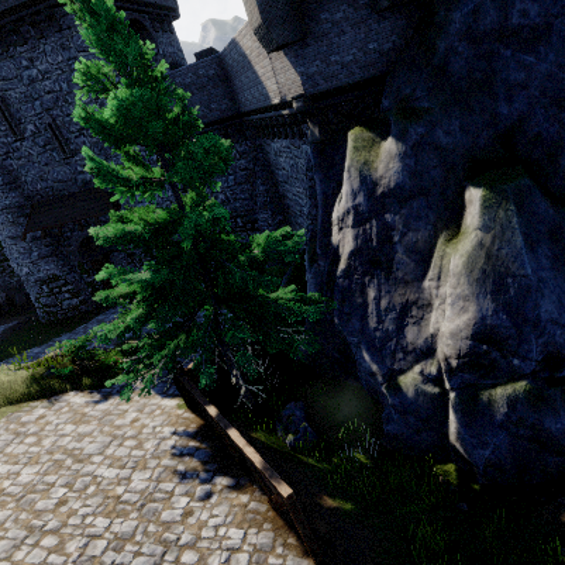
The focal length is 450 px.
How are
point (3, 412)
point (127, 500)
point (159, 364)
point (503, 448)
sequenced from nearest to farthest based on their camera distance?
point (503, 448) → point (127, 500) → point (159, 364) → point (3, 412)

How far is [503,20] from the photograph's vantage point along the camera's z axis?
998 cm

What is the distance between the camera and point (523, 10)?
975cm

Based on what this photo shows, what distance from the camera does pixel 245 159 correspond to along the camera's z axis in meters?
24.7

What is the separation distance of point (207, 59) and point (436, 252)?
17113 millimetres

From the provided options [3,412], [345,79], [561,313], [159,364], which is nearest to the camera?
[561,313]

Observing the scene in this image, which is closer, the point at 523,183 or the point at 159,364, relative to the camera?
the point at 523,183

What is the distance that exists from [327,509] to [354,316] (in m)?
4.89

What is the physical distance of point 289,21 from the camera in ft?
40.4

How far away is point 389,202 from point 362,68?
12.7ft

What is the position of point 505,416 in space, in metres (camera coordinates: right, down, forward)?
(4.74, 2.84, 8.79)

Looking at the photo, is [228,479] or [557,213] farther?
[228,479]

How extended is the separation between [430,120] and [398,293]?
161 inches

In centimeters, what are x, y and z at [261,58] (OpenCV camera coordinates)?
(-54, -731, 1582)

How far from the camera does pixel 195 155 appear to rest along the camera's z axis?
10.1 meters

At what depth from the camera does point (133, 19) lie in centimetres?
2704

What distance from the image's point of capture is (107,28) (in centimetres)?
1003

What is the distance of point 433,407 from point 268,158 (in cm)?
1641

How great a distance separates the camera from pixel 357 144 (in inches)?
466

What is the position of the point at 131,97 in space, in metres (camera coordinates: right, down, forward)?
(-2.82, -3.54, 9.68)

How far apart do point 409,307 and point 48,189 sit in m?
23.1

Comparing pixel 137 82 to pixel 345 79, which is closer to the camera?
pixel 137 82

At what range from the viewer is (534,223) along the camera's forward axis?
8689 millimetres
